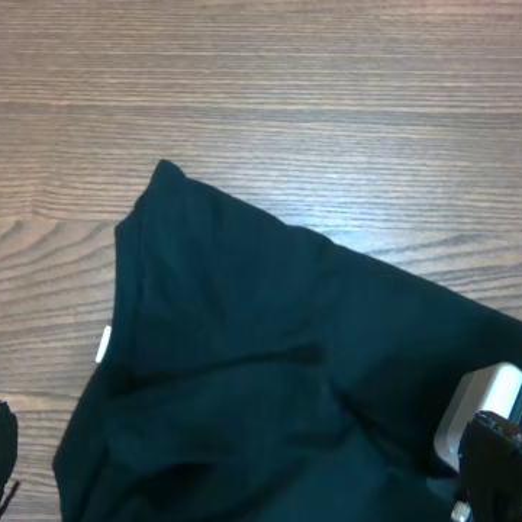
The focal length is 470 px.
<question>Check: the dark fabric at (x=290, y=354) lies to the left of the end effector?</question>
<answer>Nope.</answer>
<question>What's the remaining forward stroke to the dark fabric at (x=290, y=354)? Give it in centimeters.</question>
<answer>19.5 centimeters.</answer>
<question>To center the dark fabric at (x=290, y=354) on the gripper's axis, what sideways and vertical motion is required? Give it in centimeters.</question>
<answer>3.4 centimeters right; 13.0 centimeters down.</answer>
